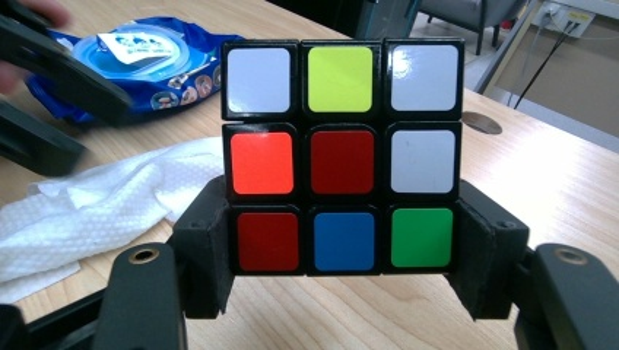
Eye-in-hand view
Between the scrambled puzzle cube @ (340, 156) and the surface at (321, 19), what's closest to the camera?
The scrambled puzzle cube @ (340, 156)

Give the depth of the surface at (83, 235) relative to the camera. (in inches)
Roughly 6.5 in

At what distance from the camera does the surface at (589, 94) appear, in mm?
Roughly 1184 mm

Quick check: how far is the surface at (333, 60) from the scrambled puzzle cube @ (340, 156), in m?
Roughly 0.023 m

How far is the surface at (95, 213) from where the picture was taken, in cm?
Roughly 17.2 cm

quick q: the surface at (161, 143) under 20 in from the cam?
Yes

